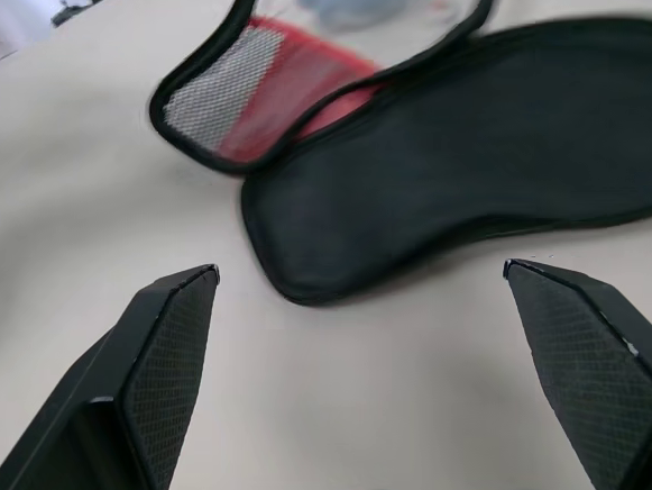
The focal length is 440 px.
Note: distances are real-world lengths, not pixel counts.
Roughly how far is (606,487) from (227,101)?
27.2 centimetres

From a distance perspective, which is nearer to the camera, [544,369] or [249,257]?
[544,369]

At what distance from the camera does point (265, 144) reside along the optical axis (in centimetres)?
26.8

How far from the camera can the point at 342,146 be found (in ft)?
0.81

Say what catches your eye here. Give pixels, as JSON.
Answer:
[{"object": "mesh pocket", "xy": [213, 94]}]

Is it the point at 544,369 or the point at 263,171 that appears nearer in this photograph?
the point at 544,369

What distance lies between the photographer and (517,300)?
105mm

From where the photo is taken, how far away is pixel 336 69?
28.3 centimetres

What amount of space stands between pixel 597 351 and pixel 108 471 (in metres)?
0.08

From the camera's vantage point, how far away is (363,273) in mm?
193

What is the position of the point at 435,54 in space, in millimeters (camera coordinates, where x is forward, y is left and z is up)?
(265, -66, 114)

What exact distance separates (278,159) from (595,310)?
206 millimetres

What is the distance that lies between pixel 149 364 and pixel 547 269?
79 millimetres

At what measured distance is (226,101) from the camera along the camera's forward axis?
28.4 centimetres

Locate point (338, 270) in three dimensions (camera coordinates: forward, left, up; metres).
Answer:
(0.196, -0.005, -0.011)

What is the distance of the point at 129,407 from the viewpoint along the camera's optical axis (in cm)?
6.1

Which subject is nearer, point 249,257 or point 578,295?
point 578,295

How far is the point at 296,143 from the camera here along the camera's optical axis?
10.23 inches
